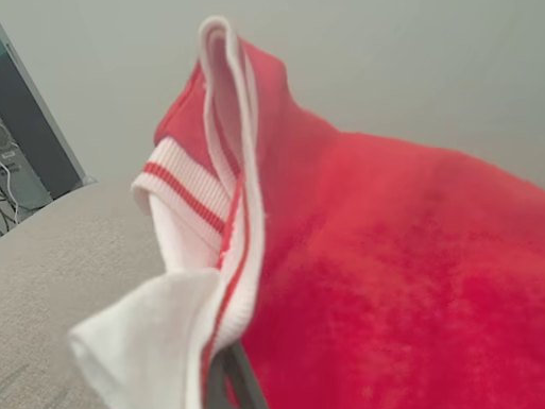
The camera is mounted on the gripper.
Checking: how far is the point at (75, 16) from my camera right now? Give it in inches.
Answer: about 33 inches
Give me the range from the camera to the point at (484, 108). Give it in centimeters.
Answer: about 63 centimeters
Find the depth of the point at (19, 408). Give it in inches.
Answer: about 10 inches
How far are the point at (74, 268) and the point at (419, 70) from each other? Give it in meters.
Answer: about 0.44 meters
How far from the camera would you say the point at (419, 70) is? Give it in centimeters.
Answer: about 64 centimeters
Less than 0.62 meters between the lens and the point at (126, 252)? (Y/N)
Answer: Y
